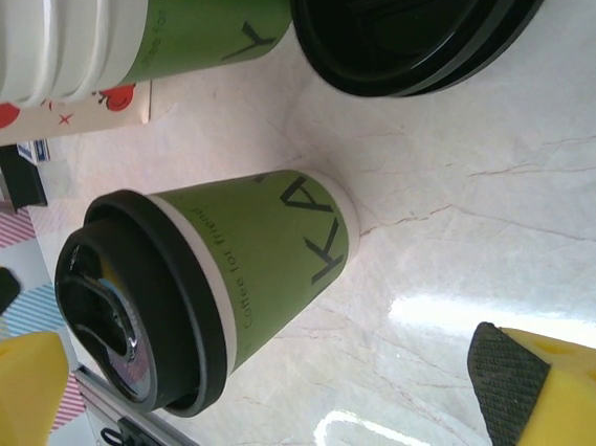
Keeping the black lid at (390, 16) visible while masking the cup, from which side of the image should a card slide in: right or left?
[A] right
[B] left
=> [B]
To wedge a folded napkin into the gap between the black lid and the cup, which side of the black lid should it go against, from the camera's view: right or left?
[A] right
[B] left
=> [B]
